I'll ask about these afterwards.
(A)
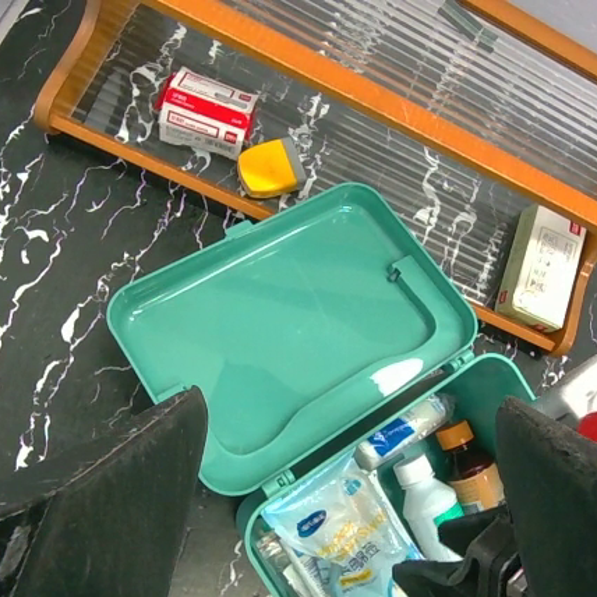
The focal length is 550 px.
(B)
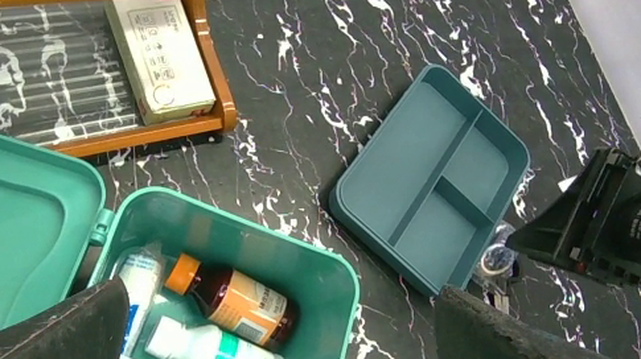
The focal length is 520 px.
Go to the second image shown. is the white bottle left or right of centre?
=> left
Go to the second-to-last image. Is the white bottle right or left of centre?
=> right
